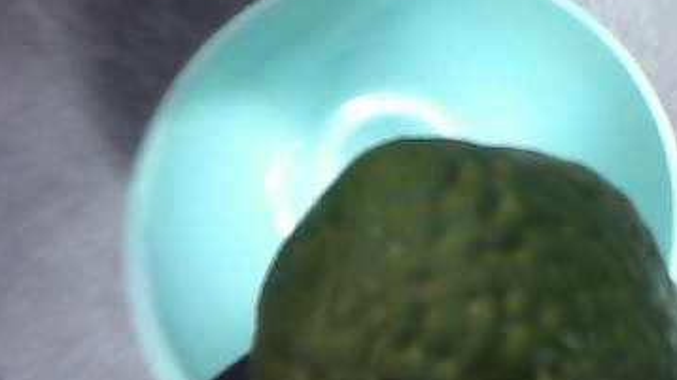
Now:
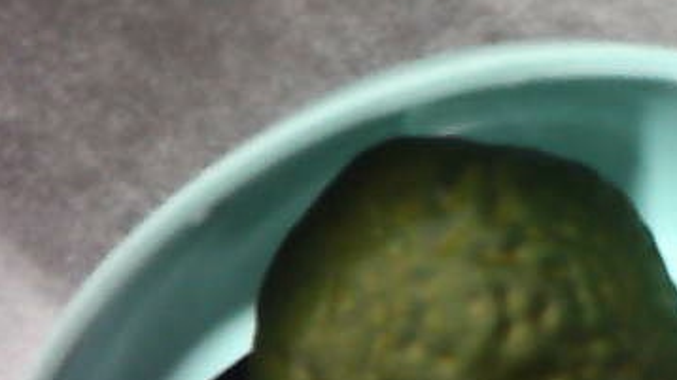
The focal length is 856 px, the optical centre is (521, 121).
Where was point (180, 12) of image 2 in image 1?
out of view
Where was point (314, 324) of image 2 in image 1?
on the gripper
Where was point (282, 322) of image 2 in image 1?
on the gripper
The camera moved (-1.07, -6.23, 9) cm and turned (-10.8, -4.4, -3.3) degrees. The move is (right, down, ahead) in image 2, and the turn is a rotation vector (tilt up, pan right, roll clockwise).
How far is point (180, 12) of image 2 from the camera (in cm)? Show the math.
Same point in image 1: out of view, so can't triangulate
Depth ≈ 12.9 cm
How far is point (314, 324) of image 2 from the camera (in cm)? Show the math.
Same point in image 1: it moves with the camera, so can't triangulate
Depth ≈ 8.0 cm
